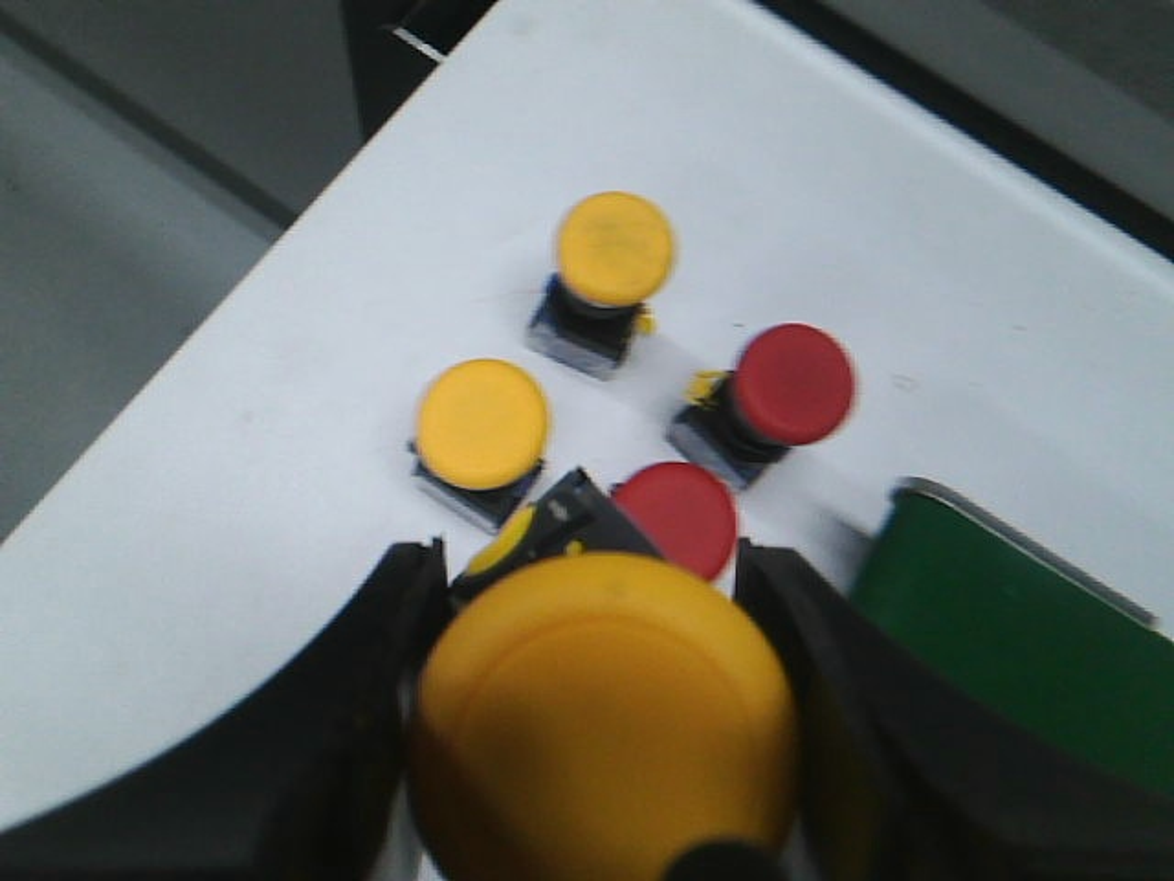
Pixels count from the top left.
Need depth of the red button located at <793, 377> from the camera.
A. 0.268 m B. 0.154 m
A
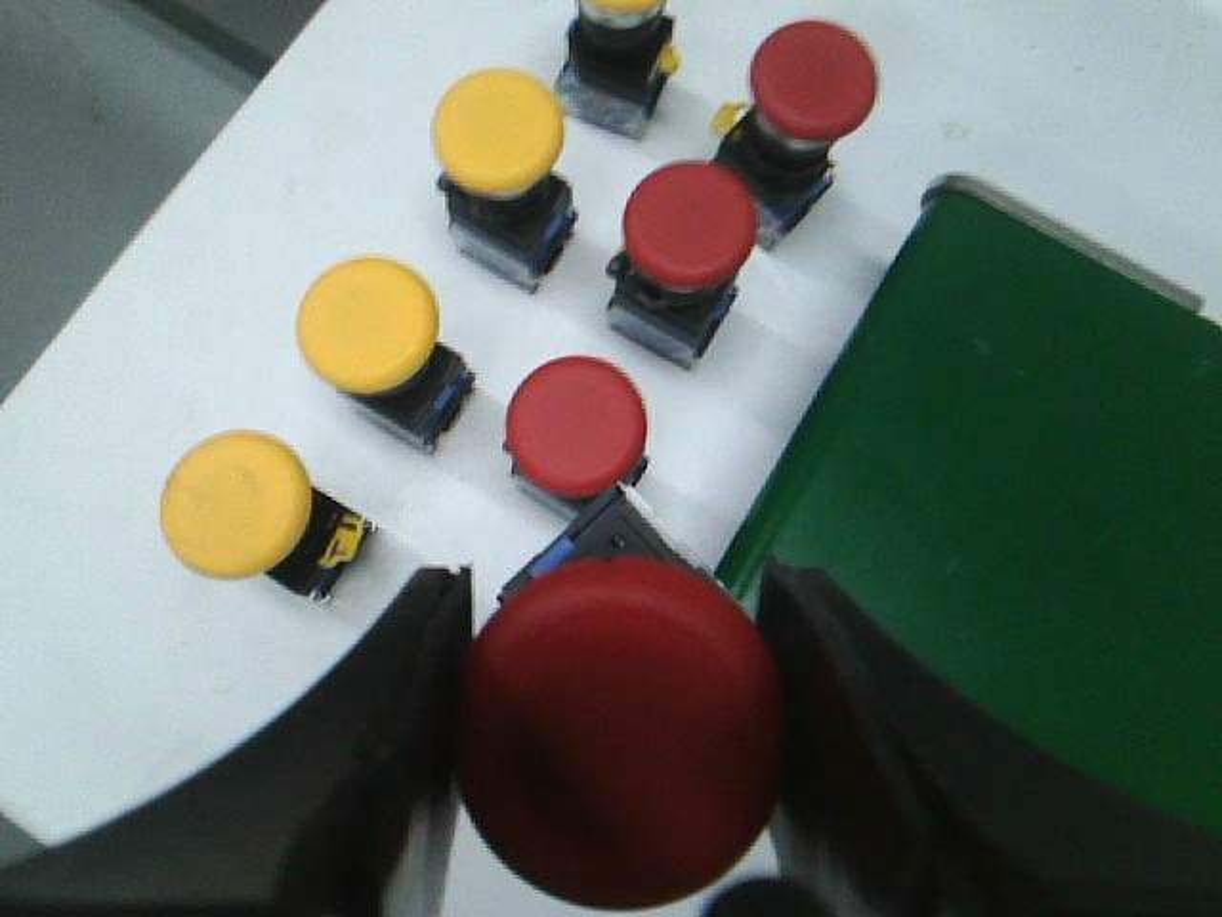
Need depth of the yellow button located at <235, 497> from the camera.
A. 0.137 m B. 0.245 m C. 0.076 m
B
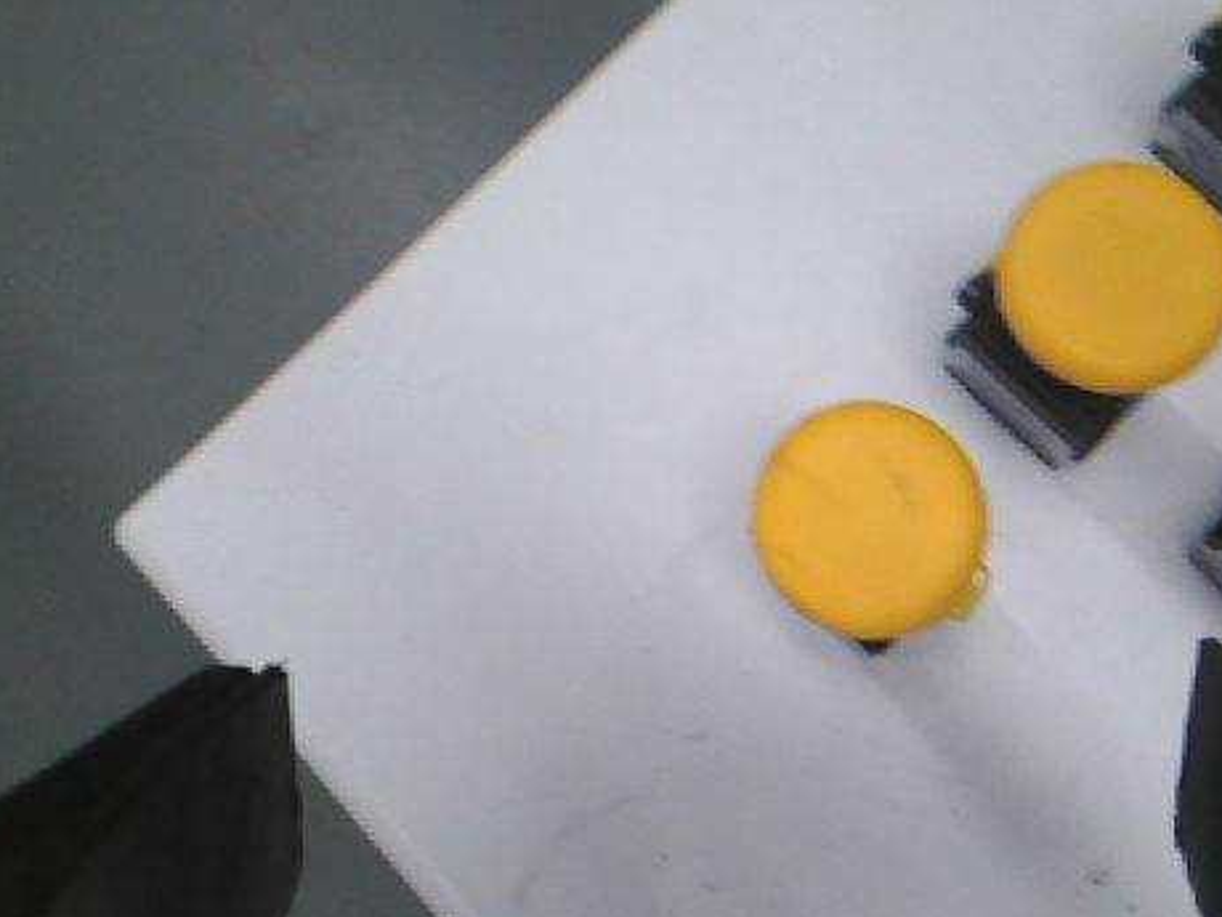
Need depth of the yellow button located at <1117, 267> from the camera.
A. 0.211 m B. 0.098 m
A
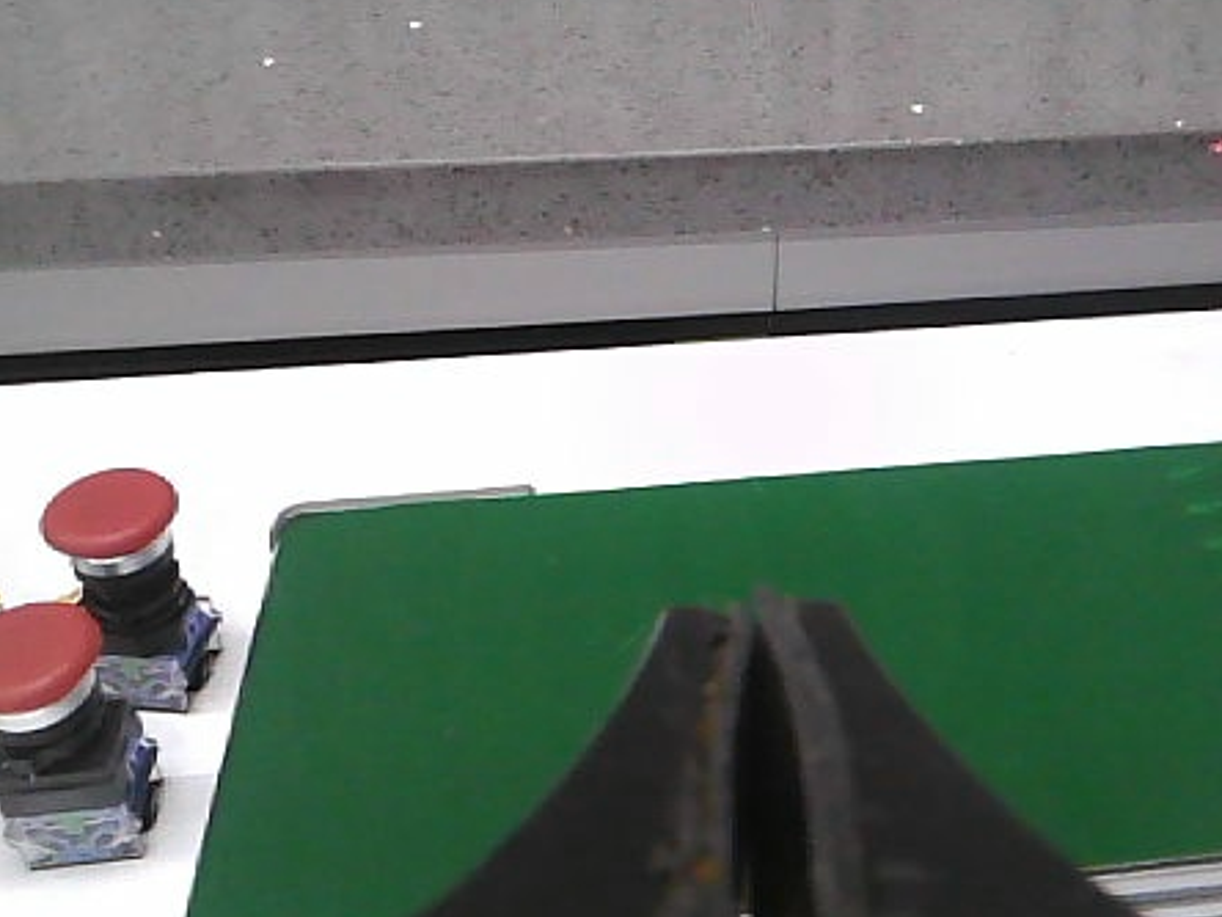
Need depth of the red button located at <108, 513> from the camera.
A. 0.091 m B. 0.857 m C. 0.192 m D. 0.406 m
D
